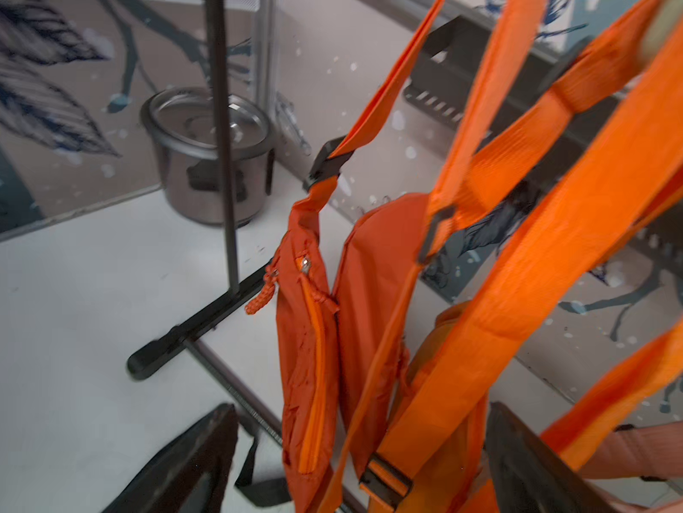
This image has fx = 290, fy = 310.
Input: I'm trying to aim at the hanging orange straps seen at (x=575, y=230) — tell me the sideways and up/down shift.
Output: It needs 0.087m to the right and 0.043m up.
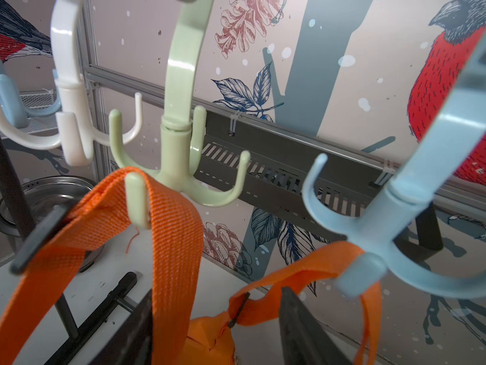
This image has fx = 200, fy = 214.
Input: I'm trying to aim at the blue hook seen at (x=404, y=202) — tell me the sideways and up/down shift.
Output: It needs 0.075m to the right and 0.043m up.
